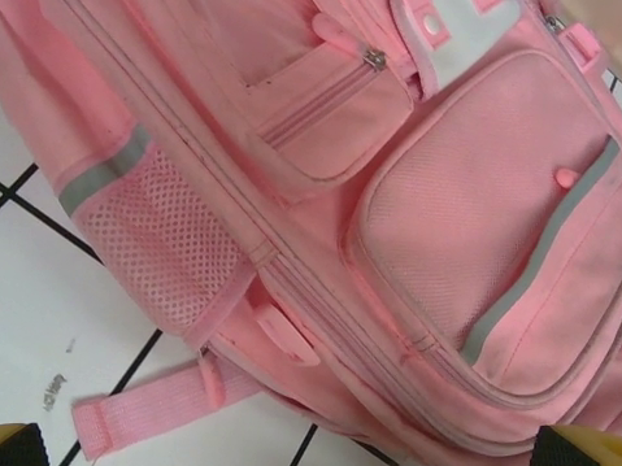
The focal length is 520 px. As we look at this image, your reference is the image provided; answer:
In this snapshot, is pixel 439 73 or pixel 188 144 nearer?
pixel 188 144

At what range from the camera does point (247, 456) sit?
25.8cm

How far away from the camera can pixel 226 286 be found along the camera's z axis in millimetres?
223

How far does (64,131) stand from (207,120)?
0.06 metres

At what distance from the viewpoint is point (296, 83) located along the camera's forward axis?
9.54 inches

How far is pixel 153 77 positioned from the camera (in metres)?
0.21

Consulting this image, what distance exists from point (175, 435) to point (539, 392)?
0.600ft

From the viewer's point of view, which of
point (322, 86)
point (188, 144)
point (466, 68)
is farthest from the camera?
point (466, 68)

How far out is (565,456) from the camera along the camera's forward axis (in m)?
0.09

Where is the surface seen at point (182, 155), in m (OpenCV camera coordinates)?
(-0.052, -0.031, 0.206)

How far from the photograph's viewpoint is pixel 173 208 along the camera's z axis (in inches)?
8.59

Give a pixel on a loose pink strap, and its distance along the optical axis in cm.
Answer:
(147,409), 24.2 cm

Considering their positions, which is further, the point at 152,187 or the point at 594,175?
the point at 594,175

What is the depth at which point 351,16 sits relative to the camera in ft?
0.89

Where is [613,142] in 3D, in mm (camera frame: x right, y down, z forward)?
(194, -58, 343)

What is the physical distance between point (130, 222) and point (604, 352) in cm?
26.9

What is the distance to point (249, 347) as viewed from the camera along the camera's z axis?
0.787ft

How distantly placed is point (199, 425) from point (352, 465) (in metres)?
0.09
